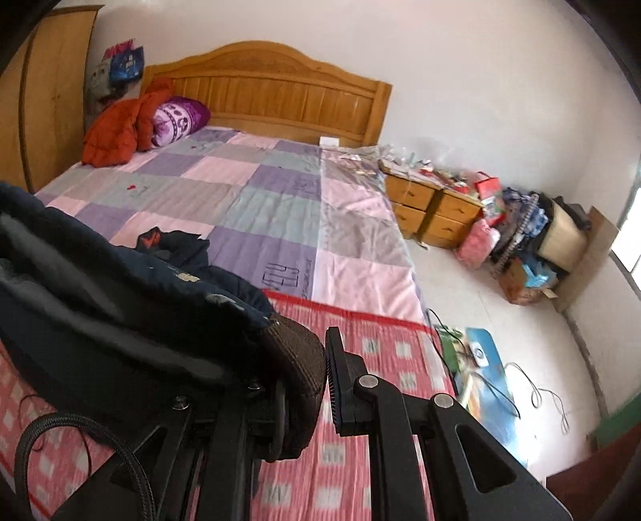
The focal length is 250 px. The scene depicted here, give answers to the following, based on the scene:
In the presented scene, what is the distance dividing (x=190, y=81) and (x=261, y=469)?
2.187 m

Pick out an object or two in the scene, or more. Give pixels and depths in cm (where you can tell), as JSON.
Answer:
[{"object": "jacket", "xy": [120, 301]}, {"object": "brown ribbed cuff", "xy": [297, 373], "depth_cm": 7.5}]

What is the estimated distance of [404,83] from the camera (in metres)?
1.329

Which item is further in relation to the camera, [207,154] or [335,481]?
[207,154]

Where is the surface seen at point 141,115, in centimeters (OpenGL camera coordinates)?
(-101.1, 90.3, -96.7)

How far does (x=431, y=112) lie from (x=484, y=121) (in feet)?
1.692

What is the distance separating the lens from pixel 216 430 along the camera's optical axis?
0.052m

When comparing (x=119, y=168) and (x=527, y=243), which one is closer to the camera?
(x=119, y=168)

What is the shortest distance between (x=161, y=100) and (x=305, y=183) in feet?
3.874

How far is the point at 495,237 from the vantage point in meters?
1.611

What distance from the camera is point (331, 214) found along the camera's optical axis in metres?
0.898

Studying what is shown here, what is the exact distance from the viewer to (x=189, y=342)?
94 mm

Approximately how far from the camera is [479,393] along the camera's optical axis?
58.3 cm

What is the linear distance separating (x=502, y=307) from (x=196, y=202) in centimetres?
213.8

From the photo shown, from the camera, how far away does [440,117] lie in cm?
146.0

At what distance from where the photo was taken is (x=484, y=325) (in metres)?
1.368

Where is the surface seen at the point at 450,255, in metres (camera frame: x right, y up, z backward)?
(1.159, 0.124, -1.885)

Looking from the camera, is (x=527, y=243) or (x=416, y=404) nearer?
(x=416, y=404)
